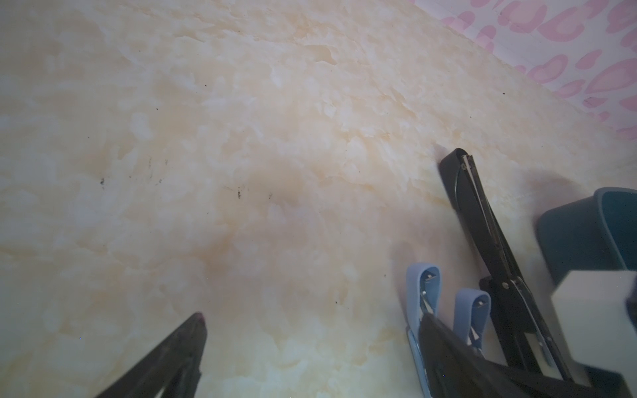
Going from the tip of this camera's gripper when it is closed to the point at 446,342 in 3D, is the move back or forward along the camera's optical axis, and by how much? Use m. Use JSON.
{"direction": "back", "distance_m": 0.019}

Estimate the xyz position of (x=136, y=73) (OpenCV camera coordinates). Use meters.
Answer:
(-0.153, -0.103, 0.196)

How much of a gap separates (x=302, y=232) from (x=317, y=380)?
4.09 inches

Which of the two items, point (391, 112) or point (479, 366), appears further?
point (391, 112)

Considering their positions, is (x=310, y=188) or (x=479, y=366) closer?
(x=479, y=366)

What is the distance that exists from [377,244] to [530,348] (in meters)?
0.170

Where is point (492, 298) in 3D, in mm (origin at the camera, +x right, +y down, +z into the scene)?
(190, 98, 231)

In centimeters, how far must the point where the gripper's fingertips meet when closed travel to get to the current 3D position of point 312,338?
9.4

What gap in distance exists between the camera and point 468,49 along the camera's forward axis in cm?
40.6

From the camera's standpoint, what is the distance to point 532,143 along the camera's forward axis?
0.370 metres

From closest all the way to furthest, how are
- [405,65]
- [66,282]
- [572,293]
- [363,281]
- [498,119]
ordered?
[572,293], [66,282], [363,281], [405,65], [498,119]

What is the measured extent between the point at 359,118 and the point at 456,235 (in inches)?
6.63

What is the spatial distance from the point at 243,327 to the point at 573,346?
0.175 metres

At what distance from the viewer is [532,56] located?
0.453 meters

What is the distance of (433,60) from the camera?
1.171 feet

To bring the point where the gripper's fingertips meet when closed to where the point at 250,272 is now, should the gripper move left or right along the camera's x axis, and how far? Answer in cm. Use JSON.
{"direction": "left", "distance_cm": 4.5}

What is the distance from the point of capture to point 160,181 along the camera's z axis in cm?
17.4

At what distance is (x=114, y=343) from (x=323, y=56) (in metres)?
0.319

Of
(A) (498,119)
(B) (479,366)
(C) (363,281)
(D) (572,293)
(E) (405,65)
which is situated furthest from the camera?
(A) (498,119)

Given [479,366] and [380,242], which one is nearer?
[479,366]

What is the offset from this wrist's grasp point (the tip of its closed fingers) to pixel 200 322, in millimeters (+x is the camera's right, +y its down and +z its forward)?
(-44, -3, -3)

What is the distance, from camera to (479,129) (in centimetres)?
33.5

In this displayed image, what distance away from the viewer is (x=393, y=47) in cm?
33.3

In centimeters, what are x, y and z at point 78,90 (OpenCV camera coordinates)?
(-18.4, -8.1, 17.6)

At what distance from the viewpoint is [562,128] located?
1.392ft

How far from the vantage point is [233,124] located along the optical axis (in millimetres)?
209

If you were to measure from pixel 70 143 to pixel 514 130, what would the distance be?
556 millimetres
